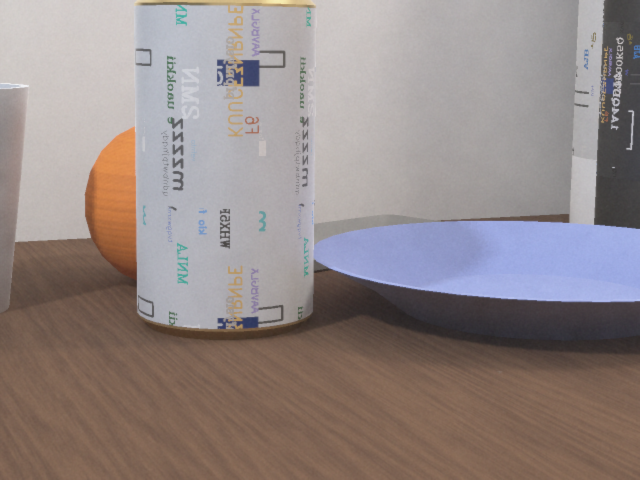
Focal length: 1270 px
viewer distance to the spot at <152, 9> - 0.439 m
viewer distance to the can at <225, 166> - 0.438 m
viewer distance to the spot at <473, 323> - 0.458 m
viewer distance to the spot at <622, 254> - 0.562 m
viewer distance to the plate at <500, 272> - 0.563 m
viewer distance to the spot at <302, 407> - 0.372 m
camera depth of the spot at <549, 123> - 0.768 m
nearer of the spot at <431, 273> and the spot at <90, 340> - The spot at <90, 340>
